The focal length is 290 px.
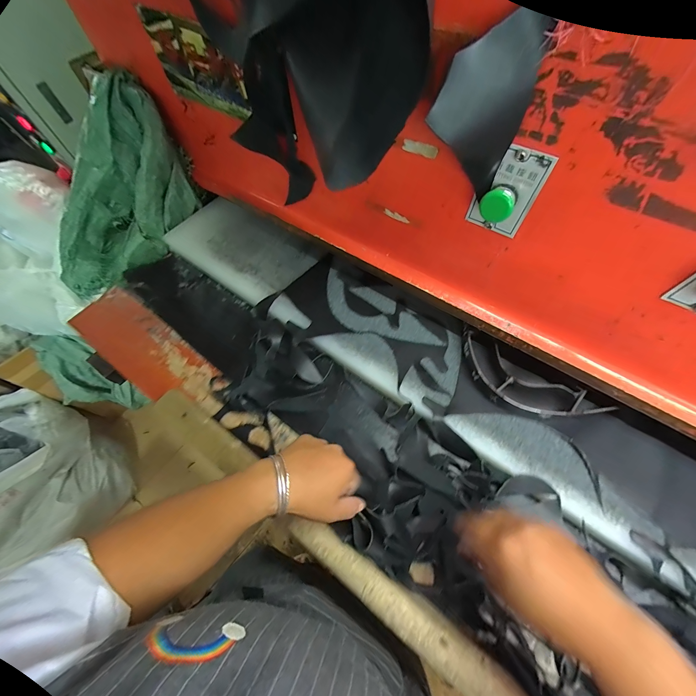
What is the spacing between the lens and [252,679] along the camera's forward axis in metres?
0.178

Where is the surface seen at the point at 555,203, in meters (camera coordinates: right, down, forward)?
(0.207, -0.144, 0.294)

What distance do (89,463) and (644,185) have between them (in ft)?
5.254

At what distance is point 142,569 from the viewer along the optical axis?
25.4cm

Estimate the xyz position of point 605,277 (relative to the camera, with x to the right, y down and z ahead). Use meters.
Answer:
(0.282, -0.077, 0.322)

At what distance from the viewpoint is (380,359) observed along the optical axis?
0.491 m

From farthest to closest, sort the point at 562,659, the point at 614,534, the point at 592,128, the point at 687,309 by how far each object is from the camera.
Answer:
1. the point at 614,534
2. the point at 562,659
3. the point at 687,309
4. the point at 592,128

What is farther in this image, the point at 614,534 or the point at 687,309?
the point at 614,534

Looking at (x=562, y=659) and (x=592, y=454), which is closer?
(x=562, y=659)

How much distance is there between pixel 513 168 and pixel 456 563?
452 mm

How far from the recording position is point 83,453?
1087 millimetres

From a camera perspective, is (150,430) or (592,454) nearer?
(592,454)

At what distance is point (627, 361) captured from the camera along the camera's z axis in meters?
0.382

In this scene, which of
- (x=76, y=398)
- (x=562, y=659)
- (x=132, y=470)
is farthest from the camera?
(x=132, y=470)

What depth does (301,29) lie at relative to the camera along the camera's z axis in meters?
0.258

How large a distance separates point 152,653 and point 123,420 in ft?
4.882

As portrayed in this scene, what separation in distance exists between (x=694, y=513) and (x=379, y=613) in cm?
42.7

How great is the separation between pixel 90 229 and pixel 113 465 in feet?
3.329

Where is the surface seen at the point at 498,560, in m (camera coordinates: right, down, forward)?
(0.131, 0.185, 0.256)

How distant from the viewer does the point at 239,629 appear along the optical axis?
0.685 ft

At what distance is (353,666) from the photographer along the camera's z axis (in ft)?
0.732

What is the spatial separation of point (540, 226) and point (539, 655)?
1.577ft

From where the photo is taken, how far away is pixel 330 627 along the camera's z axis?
26.6 centimetres
